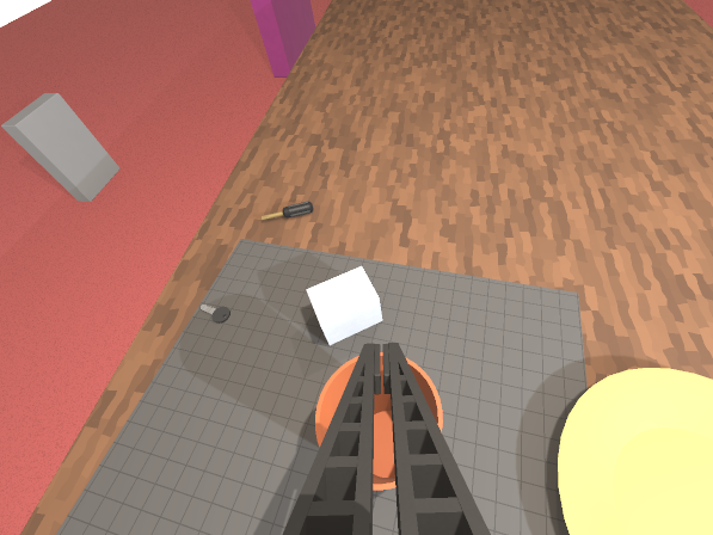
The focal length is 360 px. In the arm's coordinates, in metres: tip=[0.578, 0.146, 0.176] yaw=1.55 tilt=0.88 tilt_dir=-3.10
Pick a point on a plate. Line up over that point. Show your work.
Plate: pixel (663, 457)
Going straight down, the gripper lands at: (400, 449)
Offset right in the image ≈ 0.218 m
Offset up in the image ≈ -0.012 m
Image right, in the arm's axes = (cos(yaw), sin(yaw)) = (cos(1.55), sin(1.55)) = (0.021, 1.000)
Image up, in the arm's axes = (-sin(yaw), cos(yaw)) = (-1.000, 0.021)
Move = offset right × image right + offset up × image up = 0.218 × (0.021, 1.000) + (-0.012) × (-1.000, 0.021) = (0.017, 0.218) m
Target = tip + move = (0.578, 0.146) + (0.017, 0.218) = (0.595, 0.364) m
Distance to move = √(0.017² + 0.218²) = 0.219 m
Lined up already (within 0.02 m)? 0.219 ≥ 0.02, so no
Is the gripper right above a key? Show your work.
Key: pixel (217, 313)
Going straight down, the gripper lands at: (400, 449)
Offset right in the image ≈ -0.204 m
Offset up in the image ≈ 0.145 m
Image right, in the arm's axes = (cos(yaw), sin(yaw)) = (cos(1.55), sin(1.55)) = (0.021, 1.000)
Image up, in the arm's axes = (-sin(yaw), cos(yaw)) = (-1.000, 0.021)
Move = offset right × image right + offset up × image up = -0.204 × (0.021, 1.000) + 0.145 × (-1.000, 0.021) = (-0.149, -0.201) m
Target = tip + move = (0.578, 0.146) + (-0.149, -0.201) = (0.429, -0.055) m
Distance to move = √((-0.149)² + (-0.201)²) = 0.250 m
Lined up (within 0.02 m)? 0.250 ≥ 0.02, so no
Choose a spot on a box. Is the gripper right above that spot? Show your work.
Box: pixel (345, 305)
Going straight down, the gripper lands at: (400, 449)
Offset right in the image ≈ -0.047 m
Offset up in the image ≈ 0.120 m
Image right, in the arm's axes = (cos(yaw), sin(yaw)) = (cos(1.55), sin(1.55)) = (0.021, 1.000)
Image up, in the arm's axes = (-sin(yaw), cos(yaw)) = (-1.000, 0.021)
Move = offset right × image right + offset up × image up = -0.047 × (0.021, 1.000) + 0.120 × (-1.000, 0.021) = (-0.121, -0.044) m
Target = tip + move = (0.578, 0.146) + (-0.121, -0.044) = (0.457, 0.102) m
Distance to move = √((-0.121)² + (-0.044)²) = 0.129 m
Lined up (within 0.02 m)? 0.129 ≥ 0.02, so no
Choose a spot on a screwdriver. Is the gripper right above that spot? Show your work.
Screwdriver: pixel (293, 210)
Going straight down, the gripper lands at: (400, 449)
Offset right in the image ≈ -0.133 m
Offset up in the image ≈ 0.293 m
Image right, in the arm's axes = (cos(yaw), sin(yaw)) = (cos(1.55), sin(1.55)) = (0.021, 1.000)
Image up, in the arm's axes = (-sin(yaw), cos(yaw)) = (-1.000, 0.021)
Move = offset right × image right + offset up × image up = -0.133 × (0.021, 1.000) + 0.293 × (-1.000, 0.021) = (-0.296, -0.127) m
Target = tip + move = (0.578, 0.146) + (-0.296, -0.127) = (0.282, 0.019) m
Distance to move = √((-0.296)² + (-0.127)²) = 0.322 m
Lined up (within 0.02 m)? 0.322 ≥ 0.02, so no
